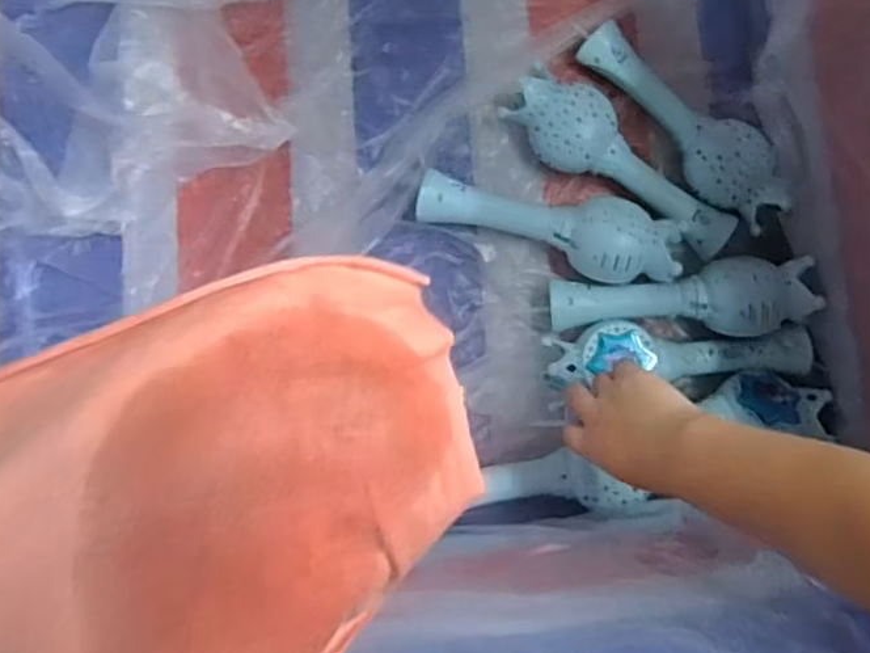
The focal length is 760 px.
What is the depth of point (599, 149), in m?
0.67
